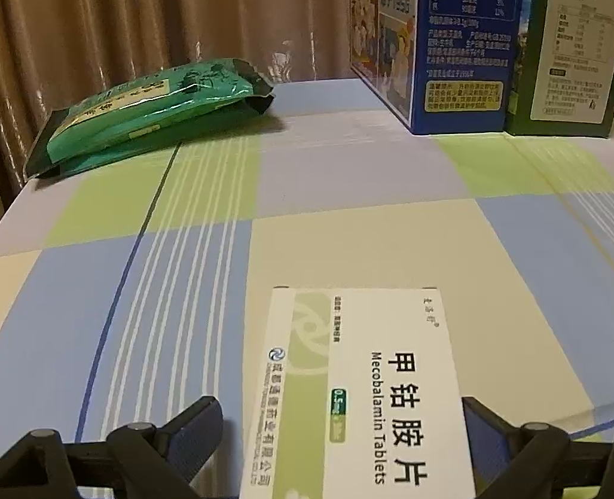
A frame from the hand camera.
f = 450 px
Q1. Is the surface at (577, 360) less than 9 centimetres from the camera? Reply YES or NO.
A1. NO

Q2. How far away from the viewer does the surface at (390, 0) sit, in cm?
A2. 35.2 centimetres

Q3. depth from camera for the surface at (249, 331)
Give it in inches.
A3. 7.9 inches

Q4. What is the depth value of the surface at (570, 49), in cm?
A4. 31.3 centimetres

